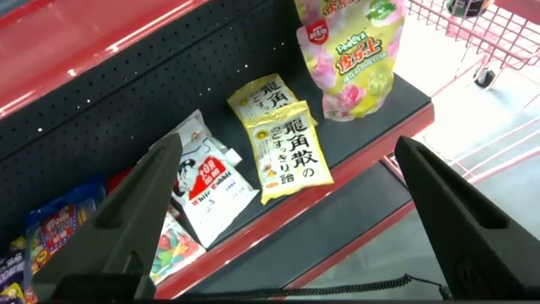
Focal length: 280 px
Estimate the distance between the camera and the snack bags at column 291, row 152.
Depth: 51.7 cm.
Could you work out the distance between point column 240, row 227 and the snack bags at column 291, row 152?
16.5 cm or so.
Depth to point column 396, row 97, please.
Depth: 55.2 cm.
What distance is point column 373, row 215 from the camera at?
That's 83.1 cm.
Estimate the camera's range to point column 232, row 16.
It's roughly 53.4 cm from the lens.
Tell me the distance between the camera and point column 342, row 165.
The camera is 51.5 cm from point column 342, row 165.
